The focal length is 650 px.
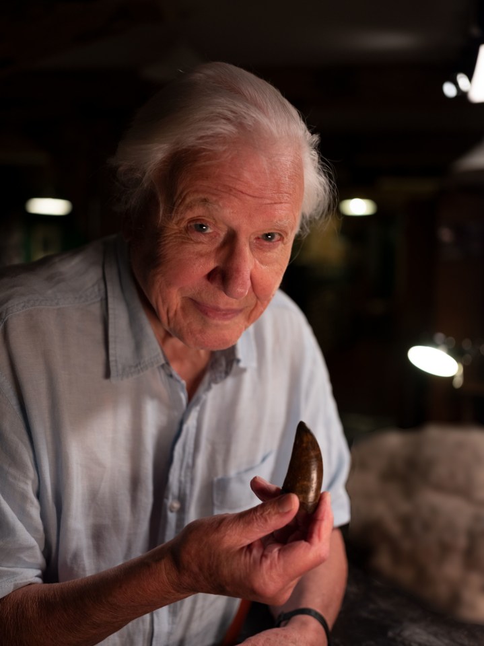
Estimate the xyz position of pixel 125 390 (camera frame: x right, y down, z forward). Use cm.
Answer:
(-22, 13, 125)

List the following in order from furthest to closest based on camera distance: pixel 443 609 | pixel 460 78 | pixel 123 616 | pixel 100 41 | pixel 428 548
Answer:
pixel 100 41
pixel 460 78
pixel 428 548
pixel 443 609
pixel 123 616

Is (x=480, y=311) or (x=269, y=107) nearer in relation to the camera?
(x=269, y=107)

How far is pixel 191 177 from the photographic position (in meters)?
1.04

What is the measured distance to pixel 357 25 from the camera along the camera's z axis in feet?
13.2

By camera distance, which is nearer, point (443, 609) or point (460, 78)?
point (443, 609)

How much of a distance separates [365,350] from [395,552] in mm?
10609

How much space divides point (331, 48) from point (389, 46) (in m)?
0.40

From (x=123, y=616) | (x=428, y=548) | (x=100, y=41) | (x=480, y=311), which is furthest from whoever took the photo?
(x=480, y=311)

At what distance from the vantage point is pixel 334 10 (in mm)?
3689

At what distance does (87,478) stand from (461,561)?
1220mm

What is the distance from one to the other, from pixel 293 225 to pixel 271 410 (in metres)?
0.48

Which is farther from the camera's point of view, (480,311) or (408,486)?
(480,311)

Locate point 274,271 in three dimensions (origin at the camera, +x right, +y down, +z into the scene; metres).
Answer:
(0.06, -0.09, 1.14)

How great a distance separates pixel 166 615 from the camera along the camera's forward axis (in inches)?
49.8

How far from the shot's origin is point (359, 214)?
45.3 ft

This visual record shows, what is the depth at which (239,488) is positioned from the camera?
4.43 ft

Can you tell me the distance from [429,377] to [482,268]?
1.31 metres

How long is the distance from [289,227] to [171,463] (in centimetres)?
52

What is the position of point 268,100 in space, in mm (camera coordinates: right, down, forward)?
(44, -367, 1070)

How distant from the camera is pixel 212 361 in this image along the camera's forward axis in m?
1.37

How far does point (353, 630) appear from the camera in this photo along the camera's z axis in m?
1.39

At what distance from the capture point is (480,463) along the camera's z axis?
208 centimetres
